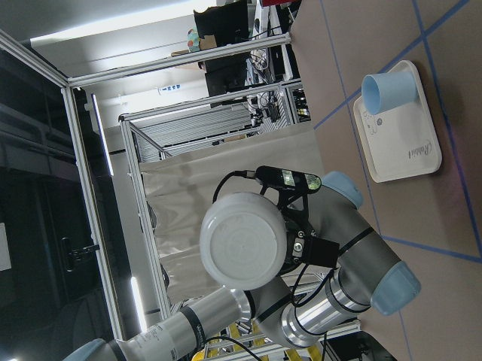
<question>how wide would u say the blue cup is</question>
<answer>6.5 cm</answer>
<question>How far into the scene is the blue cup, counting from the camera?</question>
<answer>62.4 cm</answer>
